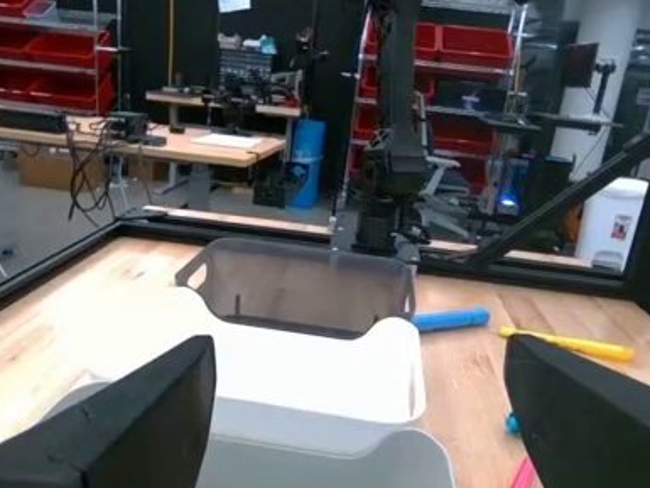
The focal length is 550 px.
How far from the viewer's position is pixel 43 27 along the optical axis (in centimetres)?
451.4

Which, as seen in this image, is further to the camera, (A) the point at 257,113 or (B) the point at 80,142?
(A) the point at 257,113

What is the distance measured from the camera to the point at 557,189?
4000 mm

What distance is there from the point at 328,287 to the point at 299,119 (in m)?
3.826

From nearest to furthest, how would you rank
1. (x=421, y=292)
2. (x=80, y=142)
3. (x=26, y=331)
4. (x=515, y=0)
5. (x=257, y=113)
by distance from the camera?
(x=26, y=331)
(x=515, y=0)
(x=421, y=292)
(x=80, y=142)
(x=257, y=113)

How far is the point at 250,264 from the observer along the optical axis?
557 mm

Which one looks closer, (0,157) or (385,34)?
(385,34)

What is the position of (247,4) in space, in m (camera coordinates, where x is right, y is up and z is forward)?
(-0.648, 1.992, 4.616)

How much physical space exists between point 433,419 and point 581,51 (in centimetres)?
379.4

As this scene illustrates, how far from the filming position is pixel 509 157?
411.3cm

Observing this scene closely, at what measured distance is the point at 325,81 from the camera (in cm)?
459.2

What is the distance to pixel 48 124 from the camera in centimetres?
204.4

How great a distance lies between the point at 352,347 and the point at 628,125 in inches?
195.67

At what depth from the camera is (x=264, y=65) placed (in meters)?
4.647

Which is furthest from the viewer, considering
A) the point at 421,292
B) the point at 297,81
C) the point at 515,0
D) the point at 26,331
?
the point at 297,81

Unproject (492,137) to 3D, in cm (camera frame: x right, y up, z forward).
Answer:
(129.8, 82.4, 430.3)

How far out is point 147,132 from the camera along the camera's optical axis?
7.074 feet

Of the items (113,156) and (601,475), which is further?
(113,156)

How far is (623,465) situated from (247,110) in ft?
13.079

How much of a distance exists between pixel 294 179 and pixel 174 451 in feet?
12.878

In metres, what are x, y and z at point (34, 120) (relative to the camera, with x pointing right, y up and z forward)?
(-1.091, 0.462, 2.048)

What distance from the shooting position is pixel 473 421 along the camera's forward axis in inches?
16.91

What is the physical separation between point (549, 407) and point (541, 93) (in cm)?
450.3
